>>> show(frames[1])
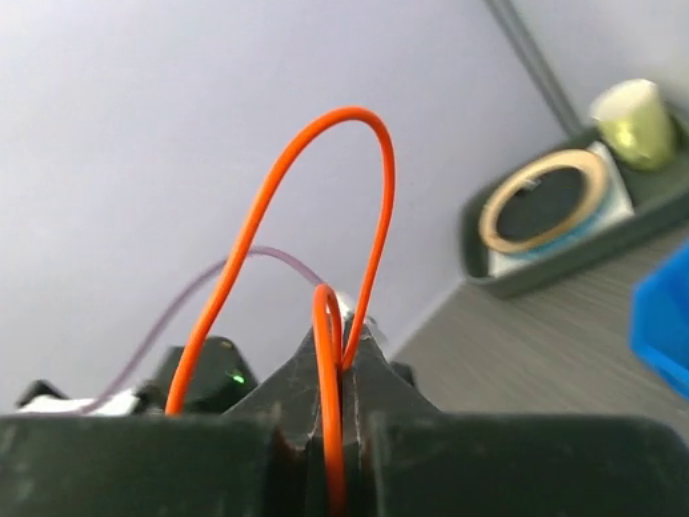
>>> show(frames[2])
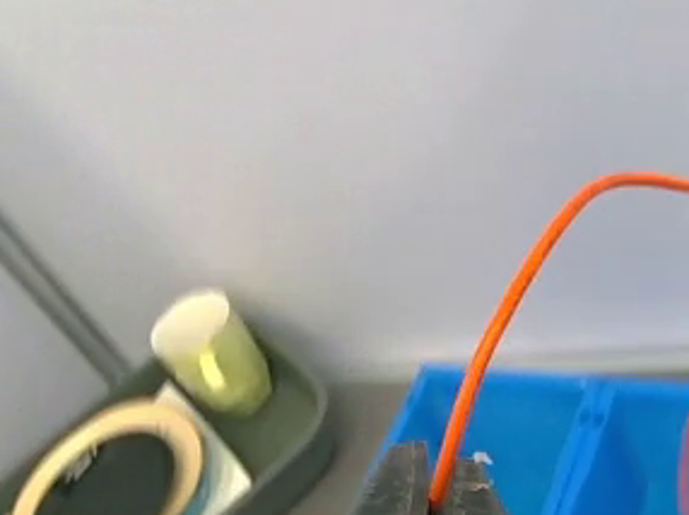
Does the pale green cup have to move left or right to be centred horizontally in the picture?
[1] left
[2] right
[2]
